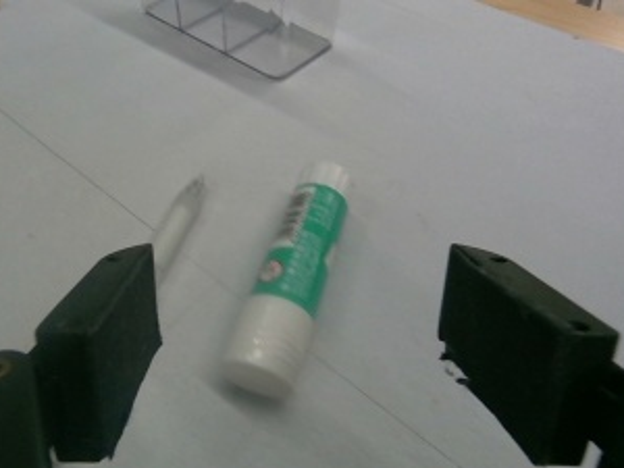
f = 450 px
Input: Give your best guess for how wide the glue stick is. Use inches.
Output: 0.9
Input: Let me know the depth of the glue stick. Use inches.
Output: 5.7
